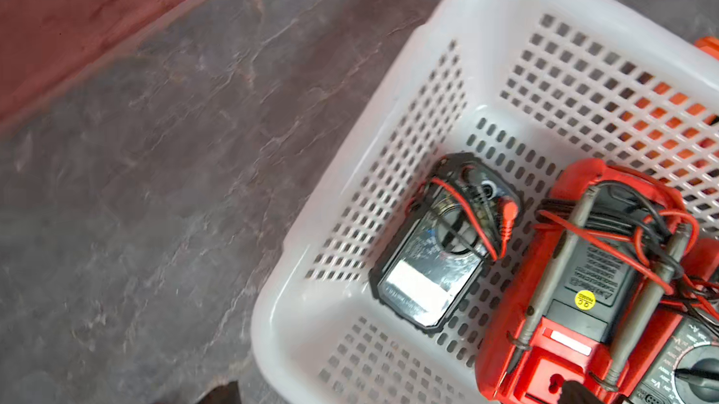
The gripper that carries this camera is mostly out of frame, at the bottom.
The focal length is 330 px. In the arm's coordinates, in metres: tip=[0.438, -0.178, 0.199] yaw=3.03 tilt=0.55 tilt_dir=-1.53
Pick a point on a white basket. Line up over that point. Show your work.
White basket: at (518, 80)
Where the gripper would land: (416, 305)
Error right in the picture ≈ 0.077 m
Error up in the picture ≈ 0.151 m
Picture right, in the arm's axes = (cos(yaw), sin(yaw)) = (cos(3.03), sin(3.03)) = (-0.994, 0.111)
Picture up, in the arm's axes = (-sin(yaw), cos(yaw)) = (-0.111, -0.994)
Move = error right × picture right + error up × picture up = 0.077 × (-0.994, 0.111) + 0.151 × (-0.111, -0.994) = (-0.093, -0.142) m
Goal = tip + move = (0.438, -0.178) + (-0.093, -0.142) = (0.345, -0.320) m
Distance to move = √((-0.093)² + (-0.142)²) = 0.170 m
Lined up before the move (within 0.02 m)? 0.170 ≥ 0.02, so no
